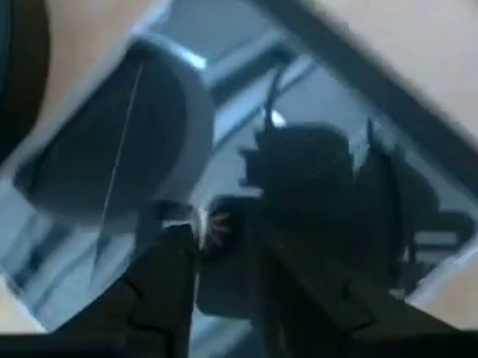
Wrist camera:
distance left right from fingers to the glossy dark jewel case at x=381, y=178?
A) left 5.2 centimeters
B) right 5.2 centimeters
B
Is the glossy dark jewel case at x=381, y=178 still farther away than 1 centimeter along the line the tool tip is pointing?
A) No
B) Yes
B
